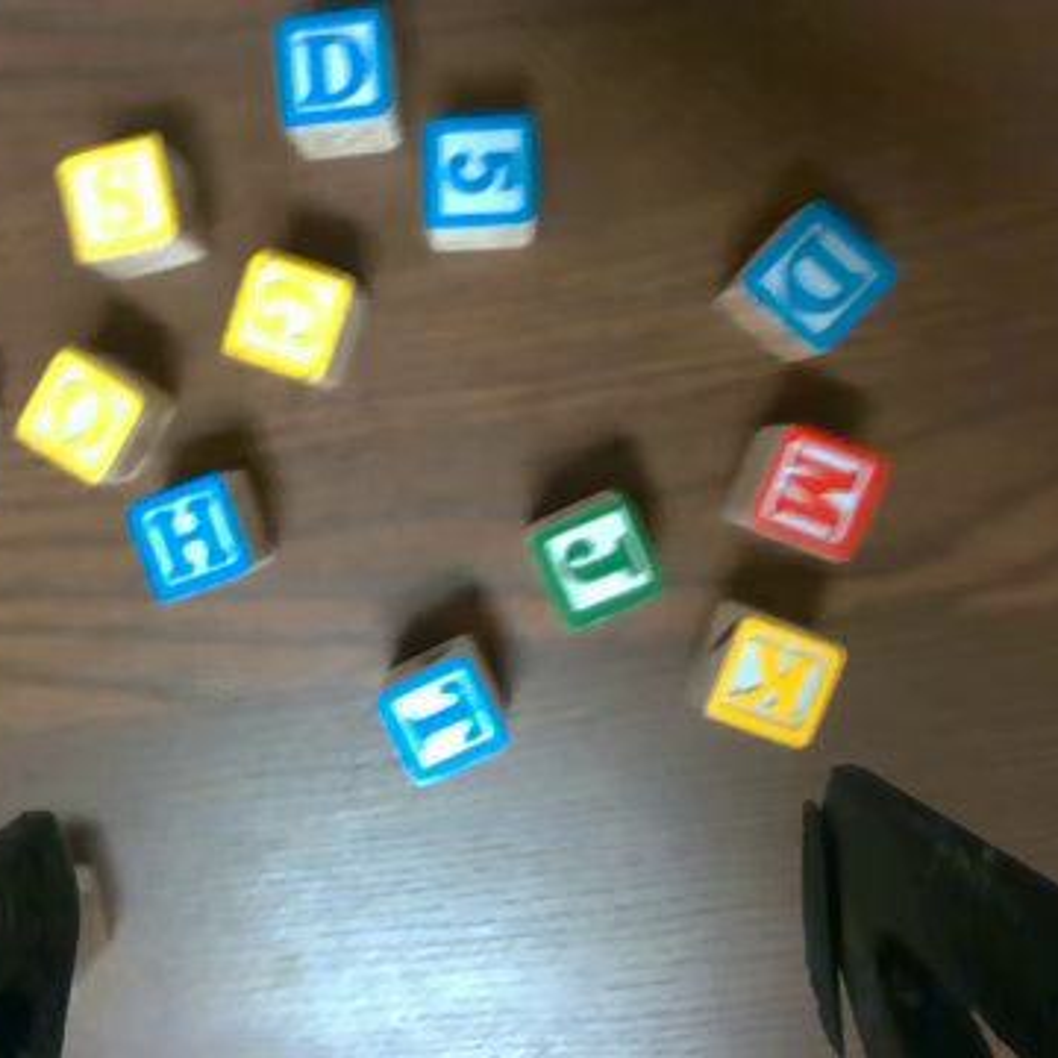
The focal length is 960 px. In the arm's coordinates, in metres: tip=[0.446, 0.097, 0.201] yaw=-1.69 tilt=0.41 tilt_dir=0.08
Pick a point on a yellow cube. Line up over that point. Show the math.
Yellow cube: at (292, 333)
Spot straight below the gripper: (475, 615)
Gap right in the image ≈ -0.051 m
Gap up in the image ≈ 0.083 m
Image right, in the arm's axes = (cos(yaw), sin(yaw)) = (cos(-1.69), sin(-1.69)) = (-0.119, -0.993)
Image up, in the arm's axes = (-sin(yaw), cos(yaw)) = (0.993, -0.119)
Move = gap right * image right + gap up * image up = -0.051 * (-0.119, -0.993) + 0.083 * (0.993, -0.119) = (0.088, 0.041) m
New position = tip + move = (0.446, 0.097) + (0.088, 0.041) = (0.534, 0.138) m
Distance to move = sqrt(0.088^2 + 0.041^2) = 0.097 m
Lined up before the move (within 0.02 m)? 0.097 >= 0.02, so no
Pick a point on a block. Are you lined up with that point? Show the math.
Block: at (815, 280)
Spot straight below the gripper: (475, 615)
Gap right in the image ≈ 0.092 m
Gap up in the image ≈ 0.098 m
Image right, in the arm's axes = (cos(yaw), sin(yaw)) = (cos(-1.69), sin(-1.69)) = (-0.119, -0.993)
Image up, in the arm's axes = (-sin(yaw), cos(yaw)) = (0.993, -0.119)
Move = gap right * image right + gap up * image up = 0.092 * (-0.119, -0.993) + 0.098 * (0.993, -0.119) = (0.086, -0.103) m
New position = tip + move = (0.446, 0.097) + (0.086, -0.103) = (0.532, -0.006) m
Distance to move = sqrt(0.086^2 + (-0.103)^2) = 0.134 m
Lined up (within 0.02 m)? 0.134 >= 0.02, so no
